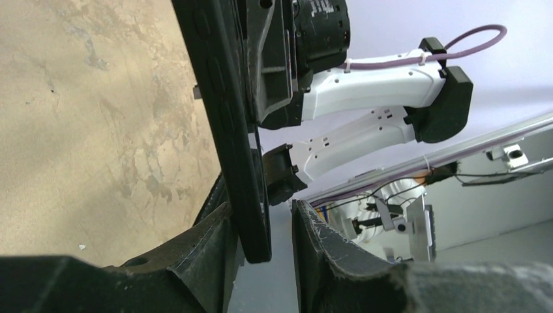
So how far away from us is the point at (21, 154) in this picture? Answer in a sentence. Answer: The camera is separated from the point at (21, 154) by 0.231 m.
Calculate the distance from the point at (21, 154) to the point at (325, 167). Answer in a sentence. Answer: The direct distance between the point at (21, 154) and the point at (325, 167) works out to 0.373 m.
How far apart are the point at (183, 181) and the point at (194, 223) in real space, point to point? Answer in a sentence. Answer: The 3D distance between the point at (183, 181) and the point at (194, 223) comes to 0.065 m.
